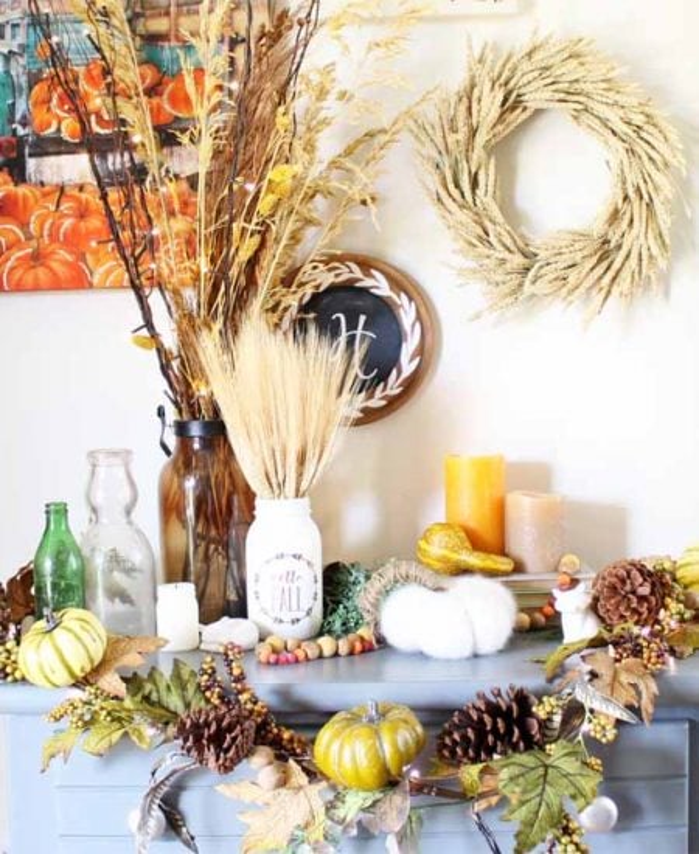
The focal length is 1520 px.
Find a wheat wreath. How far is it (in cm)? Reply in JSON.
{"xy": [592, 109], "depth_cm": 208.7}
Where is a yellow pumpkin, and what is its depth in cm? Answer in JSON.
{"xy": [368, 746], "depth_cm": 170.1}
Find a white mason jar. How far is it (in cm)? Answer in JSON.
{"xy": [285, 569], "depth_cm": 193.6}
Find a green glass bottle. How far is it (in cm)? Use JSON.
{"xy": [58, 564], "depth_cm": 195.6}
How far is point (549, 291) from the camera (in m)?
2.12
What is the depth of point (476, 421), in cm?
218.5
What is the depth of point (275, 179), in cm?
195.9
